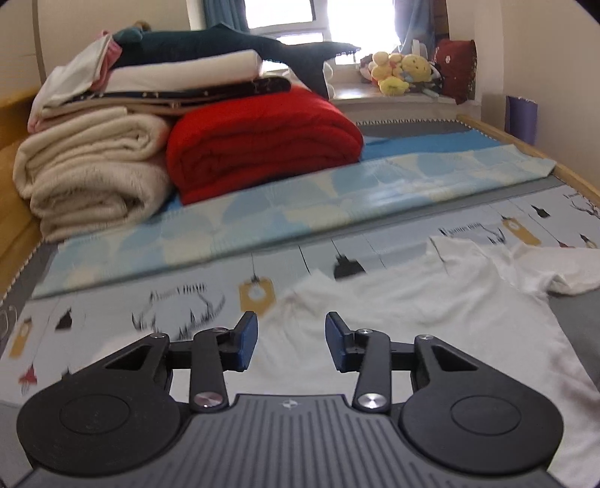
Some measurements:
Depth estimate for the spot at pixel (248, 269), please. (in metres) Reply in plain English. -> The spot at pixel (248, 269) sits 0.528 metres from the camera.
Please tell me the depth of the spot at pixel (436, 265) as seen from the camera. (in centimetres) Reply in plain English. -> Seen from the camera, the spot at pixel (436, 265) lies at a depth of 46.8 centimetres.
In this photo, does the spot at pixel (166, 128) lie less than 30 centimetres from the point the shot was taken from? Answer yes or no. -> no
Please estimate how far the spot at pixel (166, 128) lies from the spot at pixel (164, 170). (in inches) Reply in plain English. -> The distance separating the spot at pixel (166, 128) and the spot at pixel (164, 170) is roughly 5.0 inches.
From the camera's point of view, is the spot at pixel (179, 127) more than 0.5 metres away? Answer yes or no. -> yes
